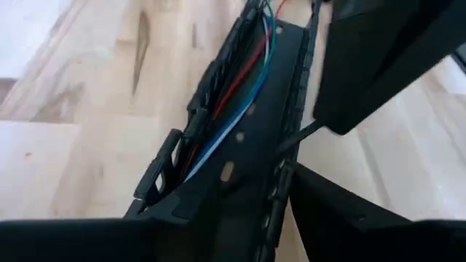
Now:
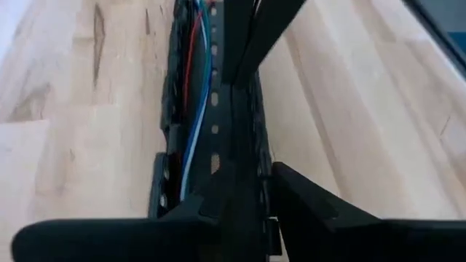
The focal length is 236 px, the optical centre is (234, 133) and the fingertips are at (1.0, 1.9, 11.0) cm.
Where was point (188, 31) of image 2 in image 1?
[247, 45]
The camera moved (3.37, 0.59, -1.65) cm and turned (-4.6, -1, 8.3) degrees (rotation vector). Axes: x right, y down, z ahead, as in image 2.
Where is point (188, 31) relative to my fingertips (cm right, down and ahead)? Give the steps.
Same point in image 1: (247, 45)
Lens distortion: small
With the camera's turn undone = (247, 45) rotated by (4.6, 1, -8.3) degrees = (237, 21)
Parallax in x = 237 − 188 = 49 px
Pixels from centre = 237 − 234 = 3 px
Depth = (focal length × move right − pixels from centre × move ahead) / parallax = (236 × 3.37 − 3 × (-1.65)) / 49 = (795.32 − (-4.95)) / 49 = 800.27 / 49 = 16.3 cm
Right of the camera = (x − centre x) × depth / focal length = (188 − 234) × 16.3 / 236 = -3.2 cm
Down from the camera = (y − centre y) × depth / focal length = (31 − 133) × 16.3 / 236 = -7.0 cm
From the fingertips = (right, down, depth) − fingertips = (-3.2, -7.0, 16.3) − (1.0, 1.9, 11.0) = (-4.2, -8.9, 5.3) cm
Between the fingers? no
